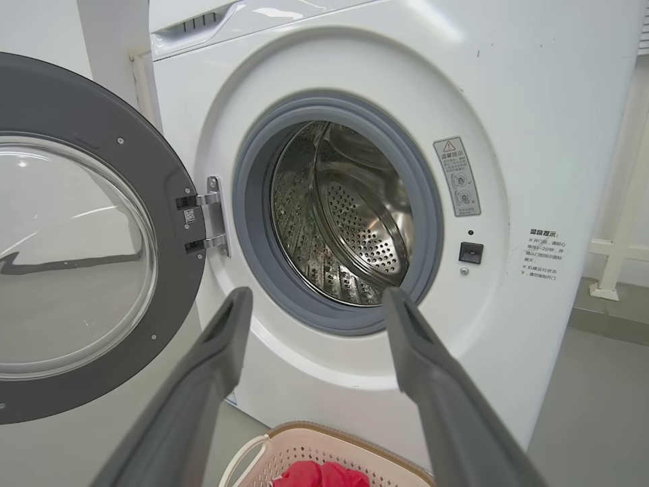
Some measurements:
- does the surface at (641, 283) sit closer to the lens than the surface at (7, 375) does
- no
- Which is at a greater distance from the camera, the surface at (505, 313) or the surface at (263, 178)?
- The surface at (263, 178) is more distant.
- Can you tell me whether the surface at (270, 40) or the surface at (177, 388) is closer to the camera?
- The surface at (177, 388) sits closer.
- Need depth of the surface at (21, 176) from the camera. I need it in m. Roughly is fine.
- I'd say 0.36 m.
